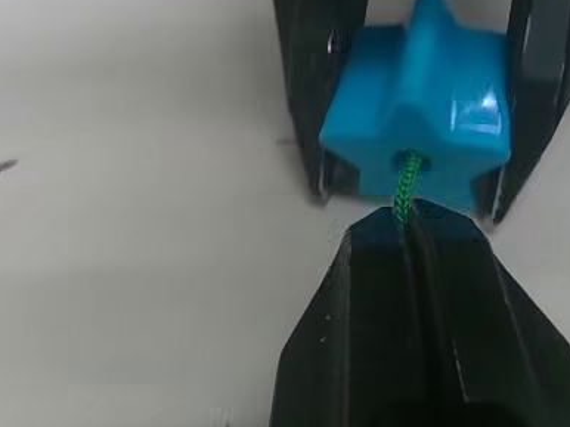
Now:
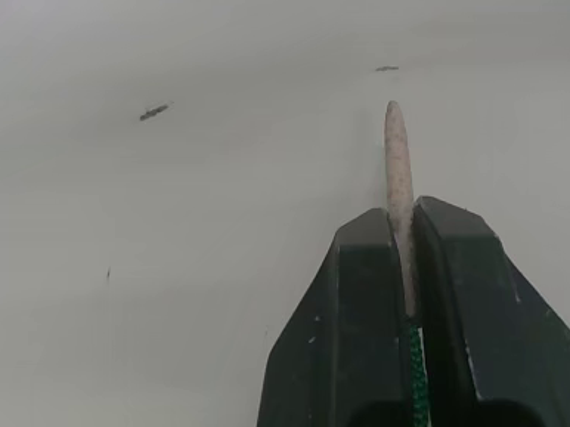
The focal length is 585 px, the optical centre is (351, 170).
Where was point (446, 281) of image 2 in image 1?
on the gripper
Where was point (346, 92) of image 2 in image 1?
[236, 171]
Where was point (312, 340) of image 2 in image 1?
on the gripper
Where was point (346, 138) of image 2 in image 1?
[225, 237]
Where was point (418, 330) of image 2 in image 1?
on the gripper
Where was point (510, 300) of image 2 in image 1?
on the gripper
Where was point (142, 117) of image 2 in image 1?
out of view
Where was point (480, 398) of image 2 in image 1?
on the gripper
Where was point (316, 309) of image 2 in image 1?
on the gripper
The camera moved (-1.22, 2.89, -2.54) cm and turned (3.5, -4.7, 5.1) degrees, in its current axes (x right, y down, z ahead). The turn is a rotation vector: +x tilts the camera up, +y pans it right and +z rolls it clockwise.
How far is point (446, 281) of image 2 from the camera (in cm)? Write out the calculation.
In image 1: it moves with the camera, so can't triangulate
Estimated depth ≈ 7.1 cm
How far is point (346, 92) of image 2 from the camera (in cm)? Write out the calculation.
In image 1: (236, 171)
Lens distortion: small
With the camera's turn undone = (236, 171) rotated by (-3.5, 4.7, -5.1) degrees = (287, 215)
Parallax in y = 215 - 92 = 123 px
Pixels from centre = 215 - 170 = 45 px
Depth = (focal length * move down - pixels from centre * move ahead) / parallax = (585 * 2.89 - 45 * (-2.54)) / 123 = (1690.65 - (-114.3)) / 123 = 1804.95 / 123 = 14.7 cm
